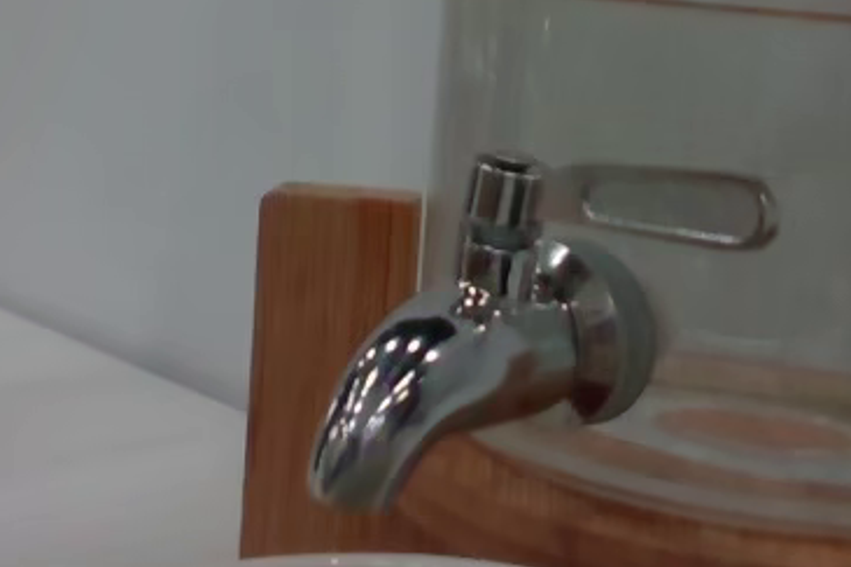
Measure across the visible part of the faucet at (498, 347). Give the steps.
Actual size ≈ 6.7 cm
Endpoints: (363, 508), (649, 169)
Size in the image = √((649 − 363)² + (508 − 169)²) = 444 px
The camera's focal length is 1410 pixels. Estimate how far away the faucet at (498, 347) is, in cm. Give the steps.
Depth = focal length × actual size ÷ size in the image = 1410 × 6.7 ÷ 444 = 21.3 cm
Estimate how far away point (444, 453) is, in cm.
26.4
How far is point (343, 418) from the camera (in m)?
0.218
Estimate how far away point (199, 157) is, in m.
0.603
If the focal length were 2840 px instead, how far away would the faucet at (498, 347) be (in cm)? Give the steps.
Depth = focal length × actual size ÷ size in the image = 2840 × 6.7 ÷ 444 = 42.9 cm
